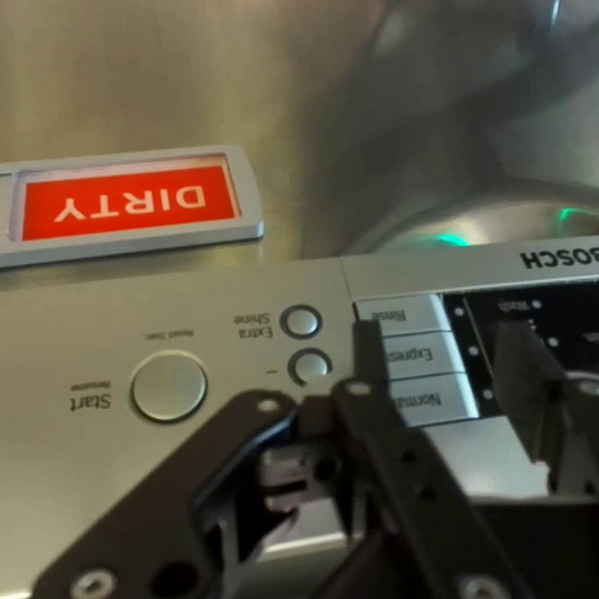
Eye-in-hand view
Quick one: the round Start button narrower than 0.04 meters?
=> yep
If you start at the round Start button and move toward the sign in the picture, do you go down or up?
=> up
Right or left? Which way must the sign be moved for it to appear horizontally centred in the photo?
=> right
